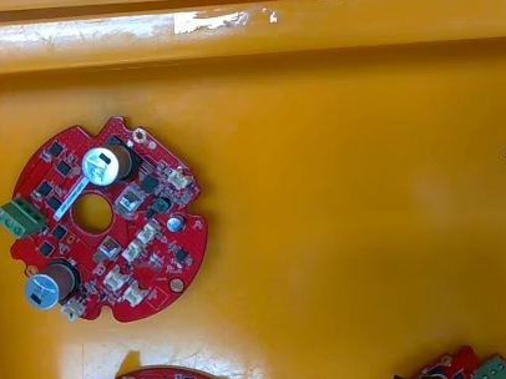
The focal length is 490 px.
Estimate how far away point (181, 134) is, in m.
0.220
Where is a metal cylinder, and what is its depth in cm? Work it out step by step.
Position in the image: (54, 283)
Endpoints: (42, 272), (61, 301)
Apparent span = √((61 − 42)² + (301 − 272)²) = 35 px
True span ≈ 1.5 cm
Depth = focal length × true span ÷ apparent span = 490 × 1.5 ÷ 35 = 21.0 cm
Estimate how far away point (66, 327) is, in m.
0.243
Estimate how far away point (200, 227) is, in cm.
21.7
